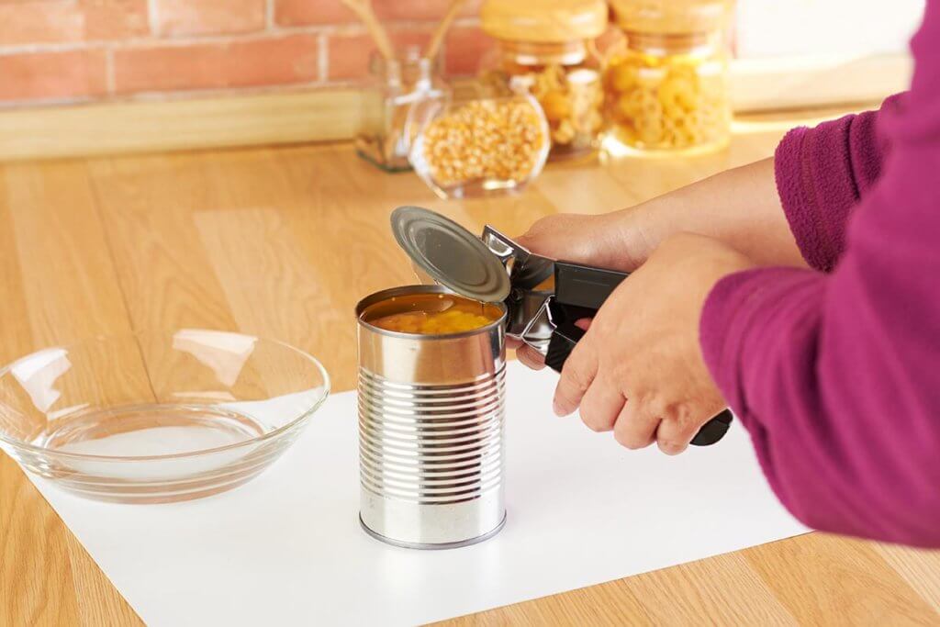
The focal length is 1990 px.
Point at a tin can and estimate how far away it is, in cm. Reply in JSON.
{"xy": [431, 431], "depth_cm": 97.7}
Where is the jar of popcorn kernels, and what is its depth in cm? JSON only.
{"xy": [478, 145], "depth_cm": 151.4}
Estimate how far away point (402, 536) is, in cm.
101.7
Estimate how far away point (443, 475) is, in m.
0.987
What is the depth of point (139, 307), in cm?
133.4
